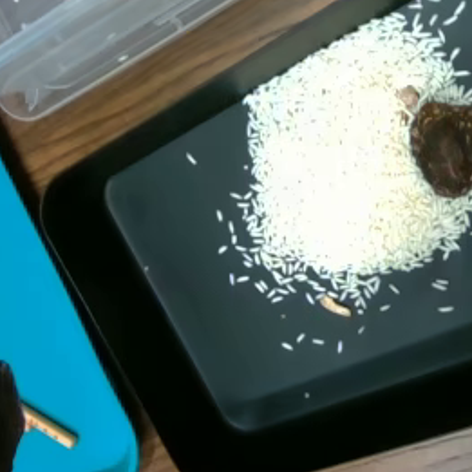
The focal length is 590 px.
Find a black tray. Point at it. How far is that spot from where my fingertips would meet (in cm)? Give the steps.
Where the fingertips would meet: pixel (295, 396), depth ~ 9.5 cm
Black tray: pixel (268, 411), depth ~ 33.1 cm
Forward = object depth - fingertip depth = 33.1 - 9.5 = 23.6 cm
Right of the fingertips ~ -1.6 cm
Down from the fingertips ~ 9.5 cm
Straight-line distance = sqrt(forward**2 + right**2 + down**2) = sqrt(23.6**2 + (-1.6)**2 + 9.5**2) = 25.5 cm
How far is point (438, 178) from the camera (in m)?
0.255
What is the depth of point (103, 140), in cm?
32.6
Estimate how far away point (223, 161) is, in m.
0.304
